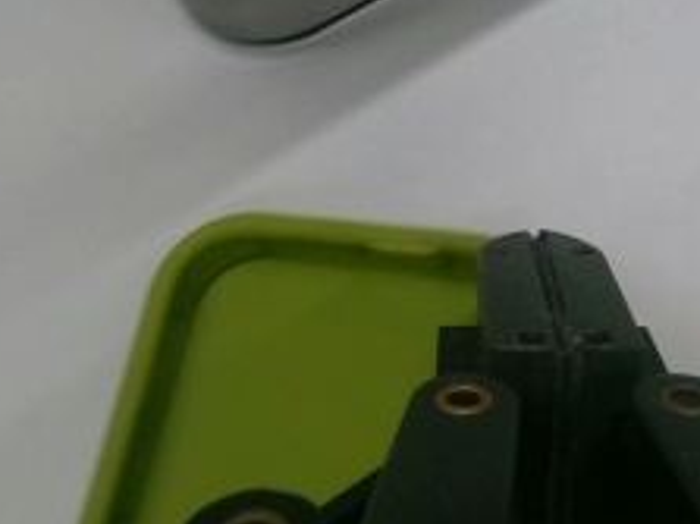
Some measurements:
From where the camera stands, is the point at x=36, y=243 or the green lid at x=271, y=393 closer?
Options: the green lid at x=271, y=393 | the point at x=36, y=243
the green lid at x=271, y=393
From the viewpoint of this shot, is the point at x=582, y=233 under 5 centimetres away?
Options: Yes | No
No
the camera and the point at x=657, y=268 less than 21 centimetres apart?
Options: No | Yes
Yes
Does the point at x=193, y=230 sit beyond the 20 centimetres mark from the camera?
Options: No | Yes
No
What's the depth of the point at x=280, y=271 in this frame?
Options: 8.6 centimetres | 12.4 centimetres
12.4 centimetres
